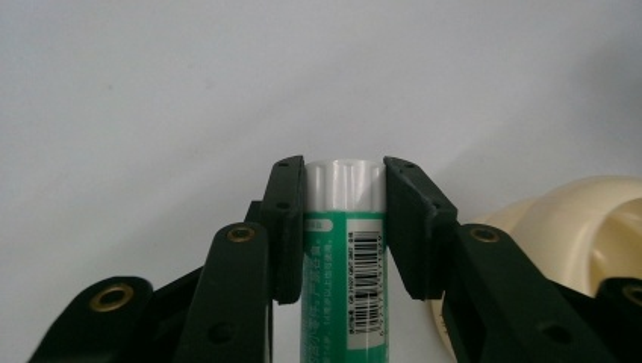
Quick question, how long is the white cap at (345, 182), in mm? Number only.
22
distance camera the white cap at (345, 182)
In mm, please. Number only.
89
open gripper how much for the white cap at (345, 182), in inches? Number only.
0.6
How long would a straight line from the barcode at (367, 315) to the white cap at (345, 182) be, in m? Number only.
0.034
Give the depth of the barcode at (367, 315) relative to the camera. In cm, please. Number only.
8.2
